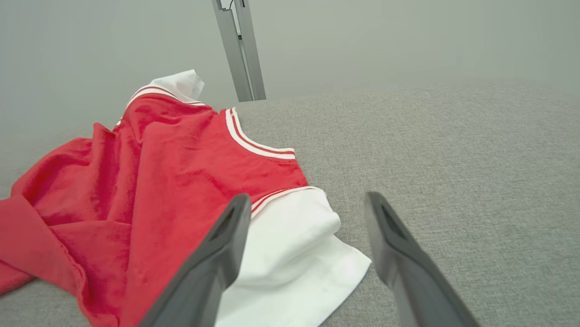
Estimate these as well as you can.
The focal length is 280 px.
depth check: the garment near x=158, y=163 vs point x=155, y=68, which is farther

point x=155, y=68

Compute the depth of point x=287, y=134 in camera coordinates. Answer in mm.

330

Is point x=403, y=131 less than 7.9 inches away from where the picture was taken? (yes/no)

No

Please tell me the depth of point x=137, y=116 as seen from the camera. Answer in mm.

336

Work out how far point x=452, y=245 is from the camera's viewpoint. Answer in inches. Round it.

7

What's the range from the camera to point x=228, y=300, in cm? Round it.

17

